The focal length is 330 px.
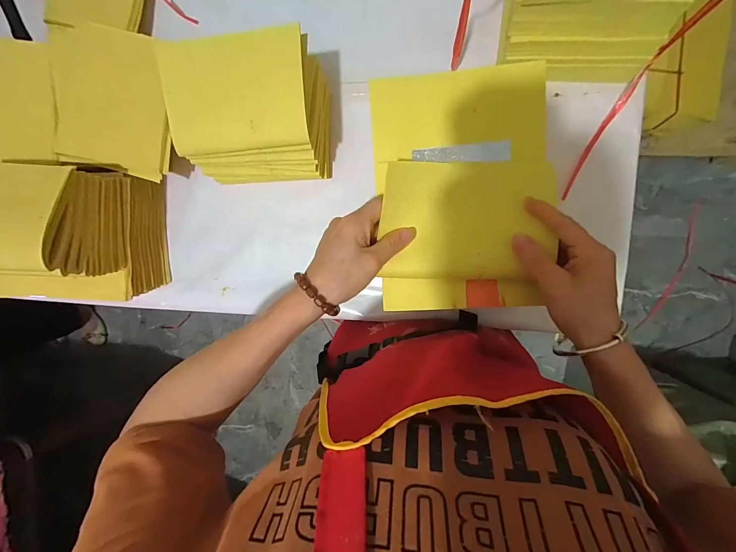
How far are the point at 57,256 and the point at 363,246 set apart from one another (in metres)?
0.325

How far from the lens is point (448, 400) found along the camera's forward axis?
0.198 meters

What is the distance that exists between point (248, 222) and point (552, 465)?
457 mm

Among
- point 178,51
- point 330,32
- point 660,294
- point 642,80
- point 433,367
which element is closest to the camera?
point 433,367

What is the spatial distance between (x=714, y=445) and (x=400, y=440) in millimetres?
1047

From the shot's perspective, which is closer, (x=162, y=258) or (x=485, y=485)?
(x=485, y=485)

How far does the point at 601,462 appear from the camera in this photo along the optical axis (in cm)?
18.4

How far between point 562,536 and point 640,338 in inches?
60.96

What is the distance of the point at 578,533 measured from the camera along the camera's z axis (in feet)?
0.498

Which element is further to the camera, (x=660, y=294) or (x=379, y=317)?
(x=660, y=294)

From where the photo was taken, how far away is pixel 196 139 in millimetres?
375

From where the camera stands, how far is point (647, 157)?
46.85 inches

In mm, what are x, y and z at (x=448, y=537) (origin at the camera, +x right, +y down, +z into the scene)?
(38, 124, 154)

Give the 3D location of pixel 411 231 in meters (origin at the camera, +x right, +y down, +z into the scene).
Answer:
(0.041, -0.042, 0.308)

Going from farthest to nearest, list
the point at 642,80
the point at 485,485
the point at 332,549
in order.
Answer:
the point at 642,80, the point at 485,485, the point at 332,549

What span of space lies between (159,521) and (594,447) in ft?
0.863

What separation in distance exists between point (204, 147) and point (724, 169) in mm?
1696

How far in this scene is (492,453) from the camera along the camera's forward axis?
0.613 ft

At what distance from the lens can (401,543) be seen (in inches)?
6.08

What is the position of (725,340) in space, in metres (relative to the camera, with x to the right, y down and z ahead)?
(1.299, 0.234, 1.184)

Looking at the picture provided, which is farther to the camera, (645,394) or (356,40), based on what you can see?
(356,40)

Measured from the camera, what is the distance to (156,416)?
28.2cm

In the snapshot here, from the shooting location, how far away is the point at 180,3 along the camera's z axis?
46.3 centimetres
